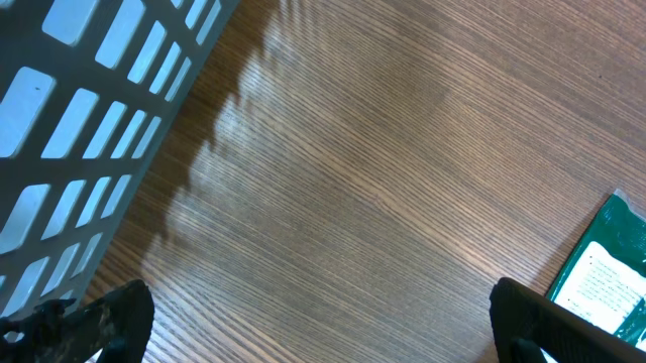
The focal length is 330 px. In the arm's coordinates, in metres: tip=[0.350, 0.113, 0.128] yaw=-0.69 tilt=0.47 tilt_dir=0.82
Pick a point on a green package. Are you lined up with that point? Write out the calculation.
Green package: at (598, 288)
Spot straight below the gripper: (316, 230)
Error right in the picture ~ 0.216 m
Error up in the picture ~ -0.045 m
Picture right, in the arm's axes = (cos(yaw), sin(yaw)) = (cos(-0.69), sin(-0.69)) = (0.771, -0.637)
Picture up, in the arm's axes = (-sin(yaw), cos(yaw)) = (0.637, 0.771)
Move = error right * picture right + error up * picture up = 0.216 * (0.771, -0.637) + (-0.045) * (0.637, 0.771) = (0.138, -0.172) m
New position = tip + move = (0.350, 0.113) + (0.138, -0.172) = (0.488, -0.059) m
Distance to move = sqrt(0.138**2 + (-0.172)**2) = 0.221 m
Lined up (within 0.02 m)? 0.221 >= 0.02, so no
